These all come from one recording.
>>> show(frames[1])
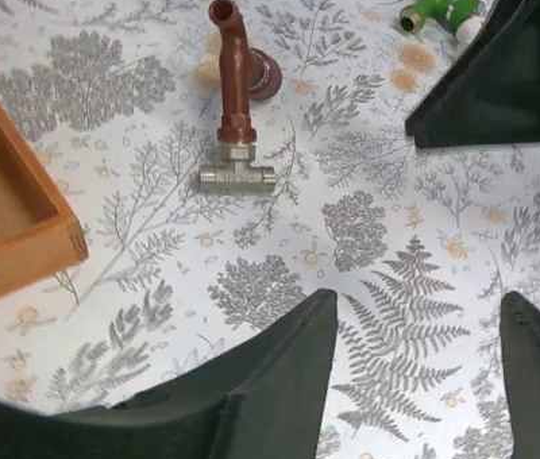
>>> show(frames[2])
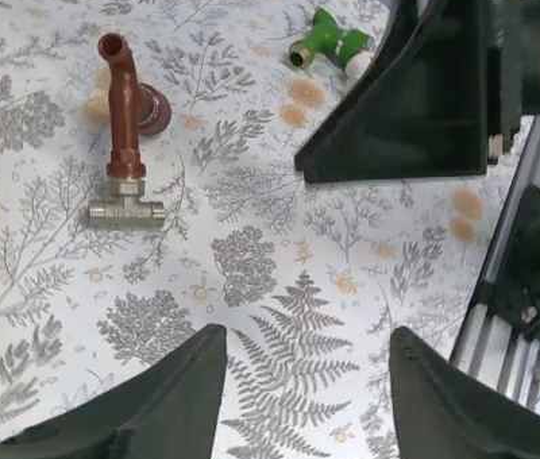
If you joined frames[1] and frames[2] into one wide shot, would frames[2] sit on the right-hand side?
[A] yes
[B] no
[A] yes
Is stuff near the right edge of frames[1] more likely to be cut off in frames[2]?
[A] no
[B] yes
[A] no
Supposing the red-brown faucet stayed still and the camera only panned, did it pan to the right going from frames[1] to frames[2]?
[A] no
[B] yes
[B] yes
